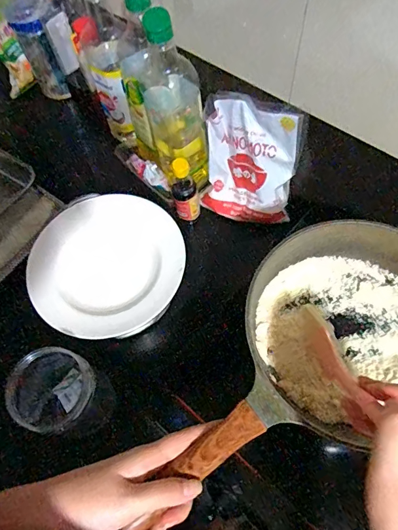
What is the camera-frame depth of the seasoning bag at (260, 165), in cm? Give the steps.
Opposite edges: (249, 95), (249, 222)
True size across the view ≈ 19.4 cm
Size in pixels = 222 − 95 = 127 px
Focal length ≈ 400 px
Distance from the camera = focal length × true size / size in pixels = 400 × 19.4 / 127 = 61.1 cm
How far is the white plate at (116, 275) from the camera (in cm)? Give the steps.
Opposite edges: (26, 267), (185, 267)
True size across the view ≈ 22.1 cm
Size in pixels = 185 − 26 = 159 px
Distance from the camera = focal length × true size / size in pixels = 400 × 22.1 / 159 = 55.6 cm
